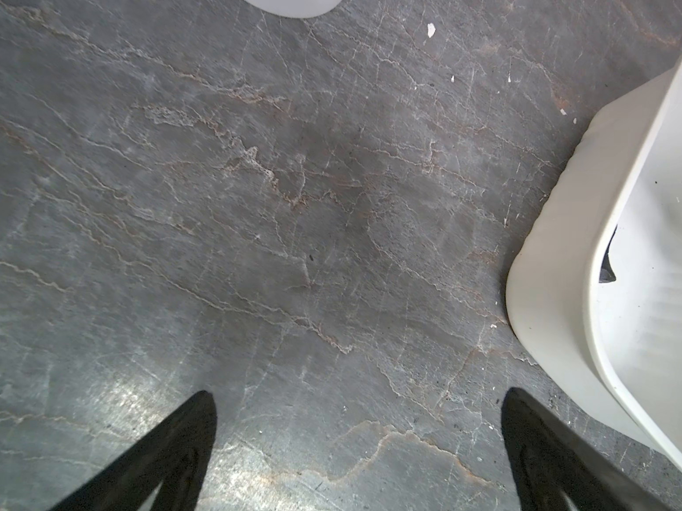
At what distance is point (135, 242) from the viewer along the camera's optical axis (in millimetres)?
142

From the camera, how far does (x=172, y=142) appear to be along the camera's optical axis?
150mm

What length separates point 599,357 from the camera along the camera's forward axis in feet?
0.442

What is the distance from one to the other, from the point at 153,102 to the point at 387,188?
0.420 feet

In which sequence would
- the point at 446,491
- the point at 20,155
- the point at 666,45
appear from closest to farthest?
the point at 20,155 → the point at 446,491 → the point at 666,45

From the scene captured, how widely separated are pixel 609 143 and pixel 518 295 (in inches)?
4.67

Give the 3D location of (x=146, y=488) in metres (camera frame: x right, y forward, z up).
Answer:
(-0.047, 0.077, -0.053)

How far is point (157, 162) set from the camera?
0.483 feet

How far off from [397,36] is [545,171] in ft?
0.479

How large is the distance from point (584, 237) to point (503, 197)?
0.066 metres

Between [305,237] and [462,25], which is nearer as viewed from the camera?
[305,237]

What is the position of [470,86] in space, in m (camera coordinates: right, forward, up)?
(0.094, 0.205, 0.115)

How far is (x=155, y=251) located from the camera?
0.472 ft

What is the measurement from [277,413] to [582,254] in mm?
172

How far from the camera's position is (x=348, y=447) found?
0.161 meters

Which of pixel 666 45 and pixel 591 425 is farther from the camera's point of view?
pixel 666 45

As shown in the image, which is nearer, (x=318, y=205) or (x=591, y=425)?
(x=318, y=205)

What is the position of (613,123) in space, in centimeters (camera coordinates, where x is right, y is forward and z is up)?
(19.8, 20.0, 9.0)

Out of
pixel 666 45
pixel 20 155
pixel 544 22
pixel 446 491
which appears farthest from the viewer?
pixel 666 45

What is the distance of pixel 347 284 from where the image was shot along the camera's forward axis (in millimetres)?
168

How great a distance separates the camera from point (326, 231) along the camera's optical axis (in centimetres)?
16.7

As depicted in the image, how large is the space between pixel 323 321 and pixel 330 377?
2.8 centimetres

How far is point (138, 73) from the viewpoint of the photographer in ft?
0.485
